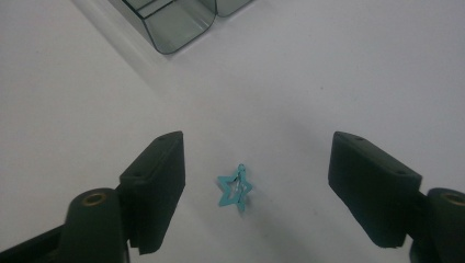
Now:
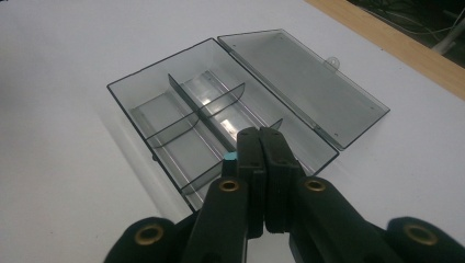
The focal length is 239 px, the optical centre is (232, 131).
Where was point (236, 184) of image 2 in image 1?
on the gripper
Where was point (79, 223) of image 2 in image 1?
[19, 44]
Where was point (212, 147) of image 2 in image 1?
out of view
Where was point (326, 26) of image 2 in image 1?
out of view
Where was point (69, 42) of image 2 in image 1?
out of view
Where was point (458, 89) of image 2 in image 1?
out of view
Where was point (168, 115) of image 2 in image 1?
out of view
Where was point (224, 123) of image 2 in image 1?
out of view
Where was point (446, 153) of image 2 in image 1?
out of view
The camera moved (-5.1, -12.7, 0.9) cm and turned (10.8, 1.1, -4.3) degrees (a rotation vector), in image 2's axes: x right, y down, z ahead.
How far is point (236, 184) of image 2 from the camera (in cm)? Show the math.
Same point in image 1: it moves with the camera, so can't triangulate
Depth ≈ 7.2 cm
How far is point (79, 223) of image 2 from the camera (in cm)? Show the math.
Same point in image 1: (19, 44)
Lens distortion: small
With the camera's turn undone = (19, 44) rotated by (-10.8, -1.1, 4.3) degrees = (28, 76)
Disparity in y = 76 - 223 = -147 px
Pixels from centre = 76 - 131 = -55 px
Depth = (focal length * move down - pixels from centre * move ahead) / disparity = (239 * (-12.7) - (-55) * 0.9) / (-147) = (-3035.3 - (-49.5)) / (-147) = -2985.8 / (-147) = 20.3 cm
